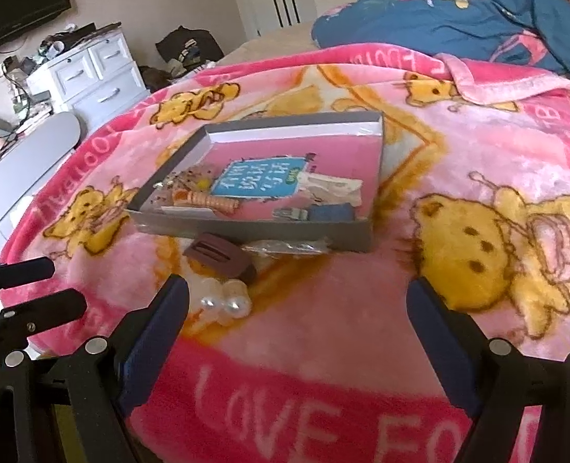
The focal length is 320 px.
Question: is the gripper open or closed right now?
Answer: wide open

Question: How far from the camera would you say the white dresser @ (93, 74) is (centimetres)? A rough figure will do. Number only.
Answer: 125

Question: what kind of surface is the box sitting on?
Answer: a pink blanket or bedspread with yellow bear-like figures

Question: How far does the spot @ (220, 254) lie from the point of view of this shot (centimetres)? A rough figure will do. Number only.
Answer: 31

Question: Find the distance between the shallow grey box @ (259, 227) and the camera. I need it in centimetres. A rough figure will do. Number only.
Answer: 31

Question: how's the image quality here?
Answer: it's fairly bright, but the picture looks grainy and smeared, with fine details hard to make out.

